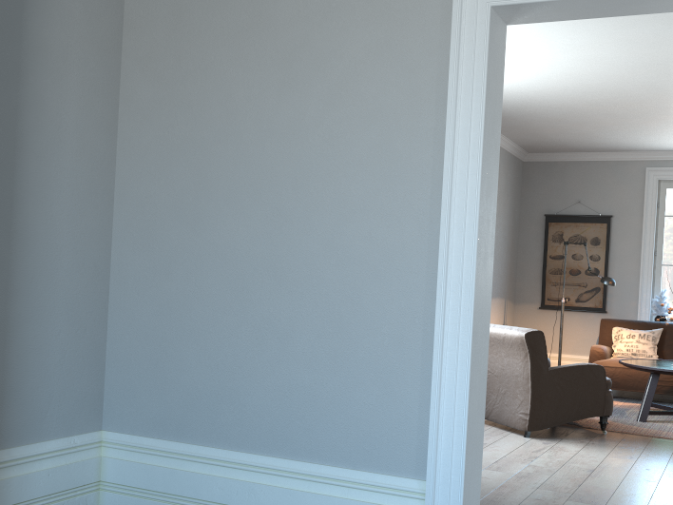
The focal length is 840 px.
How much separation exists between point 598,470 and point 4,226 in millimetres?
3683

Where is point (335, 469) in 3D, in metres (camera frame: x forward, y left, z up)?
(3.19, 0.01, -0.83)

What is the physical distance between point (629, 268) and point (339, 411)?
7271 millimetres

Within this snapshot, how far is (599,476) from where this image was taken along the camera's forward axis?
16.0 feet

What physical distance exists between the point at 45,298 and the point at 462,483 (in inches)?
70.3

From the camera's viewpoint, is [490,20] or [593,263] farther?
[593,263]

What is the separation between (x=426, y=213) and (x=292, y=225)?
56 cm

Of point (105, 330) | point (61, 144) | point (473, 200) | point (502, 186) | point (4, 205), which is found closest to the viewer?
point (473, 200)

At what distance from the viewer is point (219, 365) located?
3454mm

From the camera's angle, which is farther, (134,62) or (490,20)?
(134,62)

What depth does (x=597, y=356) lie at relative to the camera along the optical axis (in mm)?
8610

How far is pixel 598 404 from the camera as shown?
629 centimetres

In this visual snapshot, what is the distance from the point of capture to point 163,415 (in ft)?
11.7

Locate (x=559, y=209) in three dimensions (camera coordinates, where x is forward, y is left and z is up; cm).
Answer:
(1003, -266, 51)

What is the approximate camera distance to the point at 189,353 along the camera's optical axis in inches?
139

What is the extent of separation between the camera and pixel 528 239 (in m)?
10.2

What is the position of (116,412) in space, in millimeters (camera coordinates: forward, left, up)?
(3674, 959, -697)

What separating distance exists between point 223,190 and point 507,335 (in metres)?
3.36

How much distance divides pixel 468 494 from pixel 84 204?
1956 millimetres

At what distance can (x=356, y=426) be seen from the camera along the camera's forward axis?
125 inches

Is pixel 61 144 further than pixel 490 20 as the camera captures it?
Yes

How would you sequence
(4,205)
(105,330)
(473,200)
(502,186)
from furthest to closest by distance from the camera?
(502,186) → (105,330) → (4,205) → (473,200)

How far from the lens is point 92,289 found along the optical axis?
3633 millimetres
